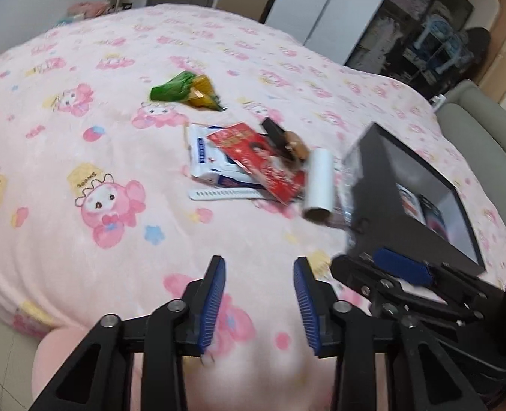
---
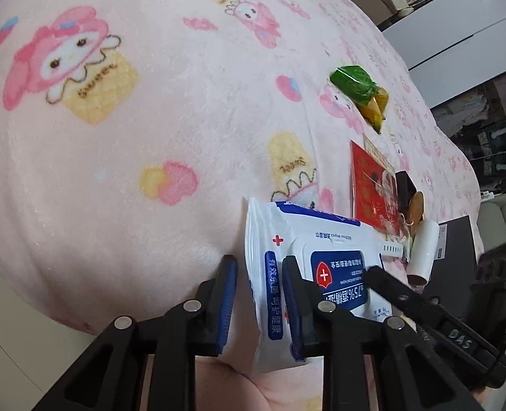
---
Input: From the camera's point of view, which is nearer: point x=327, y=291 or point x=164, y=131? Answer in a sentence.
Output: Point x=164, y=131 is closest.
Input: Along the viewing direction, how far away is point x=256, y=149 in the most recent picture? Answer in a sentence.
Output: Its depth is about 136 mm.
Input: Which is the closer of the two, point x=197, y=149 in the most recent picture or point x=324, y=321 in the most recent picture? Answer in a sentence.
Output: Point x=324, y=321 in the most recent picture is nearer the lens.
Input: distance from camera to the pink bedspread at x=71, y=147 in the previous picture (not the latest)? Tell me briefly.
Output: Approximately 208 mm.
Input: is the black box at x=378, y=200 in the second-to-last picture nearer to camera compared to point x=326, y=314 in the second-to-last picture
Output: no
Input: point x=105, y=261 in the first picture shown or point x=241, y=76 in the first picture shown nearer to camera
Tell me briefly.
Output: Should be point x=105, y=261 in the first picture shown.
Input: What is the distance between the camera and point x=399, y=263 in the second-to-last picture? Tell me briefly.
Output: Approximately 156 mm.
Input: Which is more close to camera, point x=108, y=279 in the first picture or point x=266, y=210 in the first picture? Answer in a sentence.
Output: Point x=108, y=279 in the first picture is closest.
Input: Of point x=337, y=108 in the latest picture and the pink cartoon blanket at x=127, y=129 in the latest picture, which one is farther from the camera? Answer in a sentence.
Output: Point x=337, y=108 in the latest picture lies farther out.
